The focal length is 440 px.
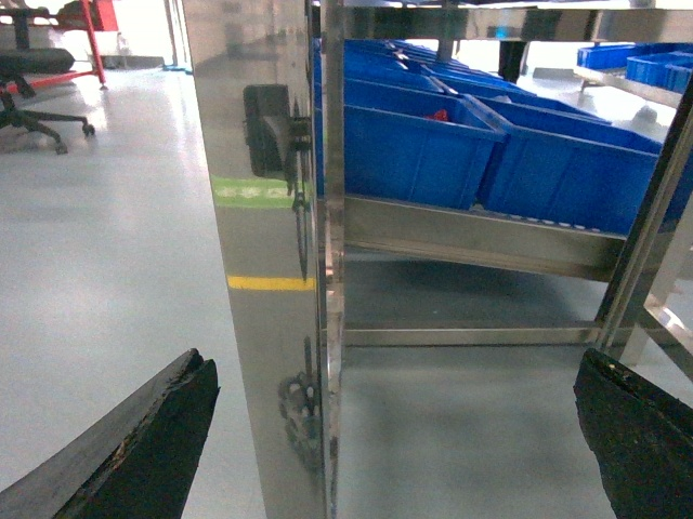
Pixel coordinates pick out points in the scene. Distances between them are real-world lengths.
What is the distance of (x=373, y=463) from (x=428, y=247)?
0.41 metres

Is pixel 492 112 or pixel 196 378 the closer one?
pixel 196 378

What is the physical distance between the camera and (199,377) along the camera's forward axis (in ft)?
0.29

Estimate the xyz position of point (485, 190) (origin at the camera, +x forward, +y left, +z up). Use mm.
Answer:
(881, -261, 158)

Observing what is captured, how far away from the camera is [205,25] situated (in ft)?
0.44

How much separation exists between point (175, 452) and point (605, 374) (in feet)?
0.29

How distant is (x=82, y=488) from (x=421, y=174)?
817 millimetres

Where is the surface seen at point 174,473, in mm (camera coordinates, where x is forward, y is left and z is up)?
(83, 35, -39)

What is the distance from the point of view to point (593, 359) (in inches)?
3.72

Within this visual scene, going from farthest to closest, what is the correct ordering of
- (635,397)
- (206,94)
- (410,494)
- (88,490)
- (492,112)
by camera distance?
(492,112) → (410,494) → (206,94) → (635,397) → (88,490)

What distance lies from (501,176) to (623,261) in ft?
0.94

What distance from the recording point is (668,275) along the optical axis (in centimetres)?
75.9

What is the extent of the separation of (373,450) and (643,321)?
534mm

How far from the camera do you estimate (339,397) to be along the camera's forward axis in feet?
1.93

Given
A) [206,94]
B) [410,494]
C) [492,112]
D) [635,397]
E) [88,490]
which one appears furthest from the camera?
[492,112]

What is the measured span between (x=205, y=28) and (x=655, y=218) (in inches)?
33.21

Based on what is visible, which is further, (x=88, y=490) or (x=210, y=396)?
(x=210, y=396)

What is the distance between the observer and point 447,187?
33.46 inches

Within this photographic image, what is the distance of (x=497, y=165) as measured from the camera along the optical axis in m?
0.84

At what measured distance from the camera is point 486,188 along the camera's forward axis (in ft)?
2.88

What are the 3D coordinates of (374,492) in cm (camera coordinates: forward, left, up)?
(66.2, -2.7, -34.3)

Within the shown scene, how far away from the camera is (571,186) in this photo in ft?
2.83
